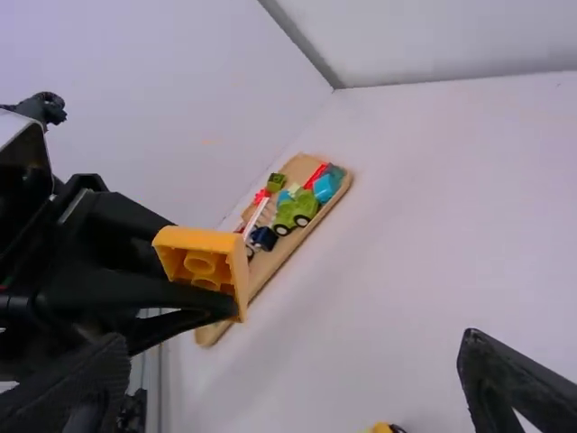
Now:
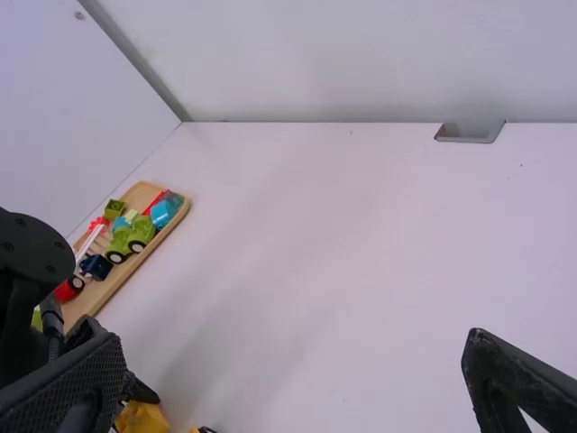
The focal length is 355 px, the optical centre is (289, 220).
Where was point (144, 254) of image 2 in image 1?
[309, 228]
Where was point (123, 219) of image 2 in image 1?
[286, 193]
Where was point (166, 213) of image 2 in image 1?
[328, 187]
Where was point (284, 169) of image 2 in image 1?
[465, 135]
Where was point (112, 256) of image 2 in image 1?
[278, 229]
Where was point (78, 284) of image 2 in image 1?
[249, 253]
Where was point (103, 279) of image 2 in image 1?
[270, 249]
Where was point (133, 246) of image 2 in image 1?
[298, 220]
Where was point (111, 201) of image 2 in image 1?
[272, 174]
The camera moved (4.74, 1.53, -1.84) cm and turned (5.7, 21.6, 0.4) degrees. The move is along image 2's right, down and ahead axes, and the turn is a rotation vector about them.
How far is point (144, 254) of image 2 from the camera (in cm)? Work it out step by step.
Same point in image 1: (309, 228)
Lens distortion: small
With the camera's turn undone = (309, 228) rotated by (-5.7, -21.6, -0.4) degrees = (171, 266)
Parallax in x = 171 - 144 = 27 px
Pixels from centre = 171 - 289 = -118 px
Depth = (focal length × move right - pixels from centre × move ahead) / parallax = (355 × 4.74 - (-118) × (-1.84)) / 27 = (1682.7 - 217.12) / 27 = 1465.58 / 27 = 54.3 cm
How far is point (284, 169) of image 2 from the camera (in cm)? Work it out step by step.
Same point in image 1: (465, 135)
Lens distortion: small
With the camera's turn undone = (465, 135) rotated by (-5.7, -21.6, -0.4) degrees = (317, 178)
Parallax in x = 317 - 284 = 33 px
Pixels from centre = 317 - 289 = 28 px
Depth = (focal length × move right - pixels from centre × move ahead) / parallax = (355 × 4.74 - 28 × (-1.84)) / 33 = (1682.7 - (-51.52)) / 33 = 1734.22 / 33 = 52.6 cm
